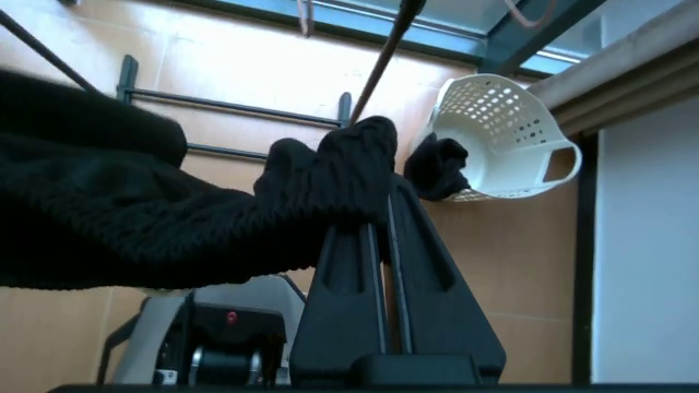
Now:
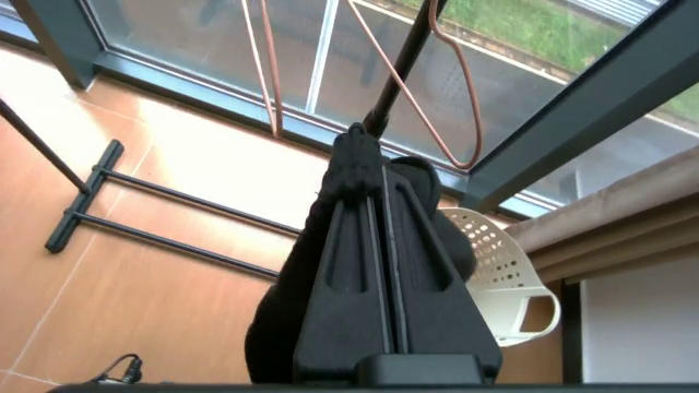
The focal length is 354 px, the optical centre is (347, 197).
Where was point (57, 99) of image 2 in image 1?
[52, 20]
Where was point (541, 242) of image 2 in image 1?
[563, 98]
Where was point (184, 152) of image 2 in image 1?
[197, 57]
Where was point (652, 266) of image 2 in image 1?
[674, 106]
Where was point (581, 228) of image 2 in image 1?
[606, 77]
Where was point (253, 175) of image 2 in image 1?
[271, 70]
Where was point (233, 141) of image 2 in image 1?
[242, 37]
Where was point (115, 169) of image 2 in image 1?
[137, 86]
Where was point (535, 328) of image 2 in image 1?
[557, 176]
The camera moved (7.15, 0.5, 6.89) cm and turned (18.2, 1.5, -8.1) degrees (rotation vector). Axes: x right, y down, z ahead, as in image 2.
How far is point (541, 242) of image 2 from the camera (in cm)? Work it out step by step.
Same point in image 1: (563, 98)
Lens distortion: small
Without the rotation = (563, 98) rotated by (-18.2, -1.5, 8.1) degrees = (549, 242)
Shift in x = 549 - 541 = 8 px, too small to triangulate
Estimated depth ≈ 115.7 cm
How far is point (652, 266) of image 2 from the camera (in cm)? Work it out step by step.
Same point in image 1: (674, 106)
Lens distortion: small
Without the rotation = (674, 106) rotated by (-18.2, -1.5, 8.1) degrees = (656, 265)
Shift in x = 656 - 652 = 4 px, too small to triangulate
Estimated depth ≈ 109.8 cm
